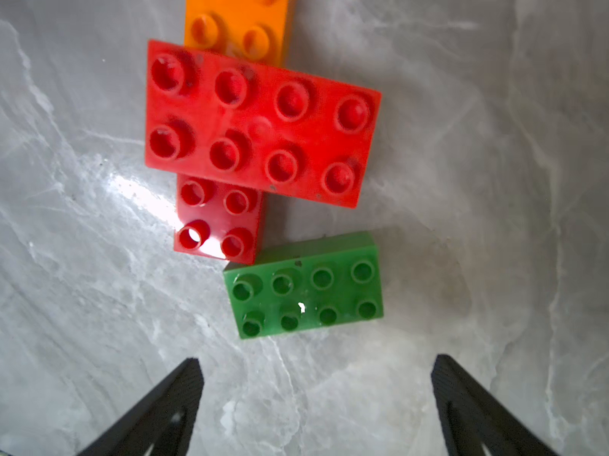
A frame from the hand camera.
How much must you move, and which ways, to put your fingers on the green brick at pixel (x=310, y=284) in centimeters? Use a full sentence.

In gripper coordinates, the offset from the fingertips to the green brick at pixel (x=310, y=284) is 0.2cm to the left, 2.0cm up and 2.3cm forward.

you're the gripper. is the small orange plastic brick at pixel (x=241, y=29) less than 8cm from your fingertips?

no

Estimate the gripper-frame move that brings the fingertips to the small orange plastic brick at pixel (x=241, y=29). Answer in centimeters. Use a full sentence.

In the gripper's frame, the offset from the fingertips to the small orange plastic brick at pixel (x=241, y=29) is 2.4cm to the left, 10.4cm up and 3.8cm forward.

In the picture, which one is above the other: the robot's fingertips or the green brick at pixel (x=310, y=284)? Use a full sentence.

The green brick at pixel (x=310, y=284) appears above the robot's fingertips in the picture.

